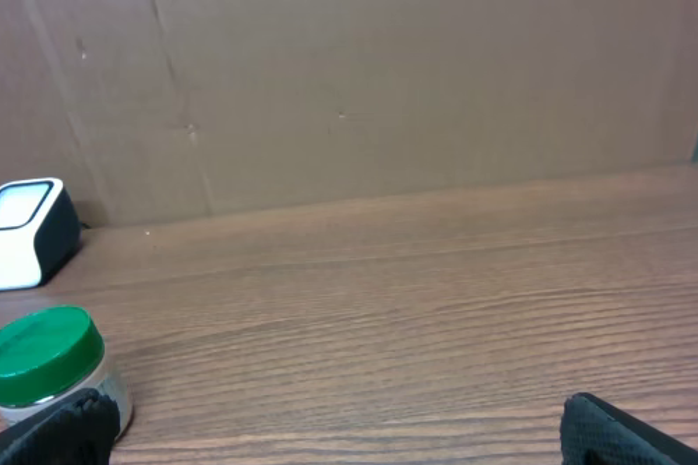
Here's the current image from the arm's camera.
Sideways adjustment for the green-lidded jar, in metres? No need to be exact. Left 0.18 meters.
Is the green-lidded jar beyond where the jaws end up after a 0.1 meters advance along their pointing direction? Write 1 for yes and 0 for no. 1
